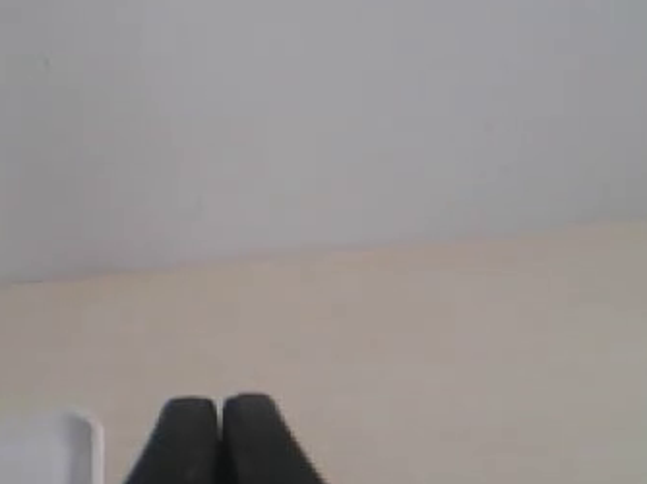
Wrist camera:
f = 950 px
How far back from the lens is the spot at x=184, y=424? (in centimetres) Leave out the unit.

10.7

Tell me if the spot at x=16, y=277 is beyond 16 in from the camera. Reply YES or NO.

YES.

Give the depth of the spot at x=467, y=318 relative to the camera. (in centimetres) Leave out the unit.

61.4

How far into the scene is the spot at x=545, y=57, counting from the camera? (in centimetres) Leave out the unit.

65.0

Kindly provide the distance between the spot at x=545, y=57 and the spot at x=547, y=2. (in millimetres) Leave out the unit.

36

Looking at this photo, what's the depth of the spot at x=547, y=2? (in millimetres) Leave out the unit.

632

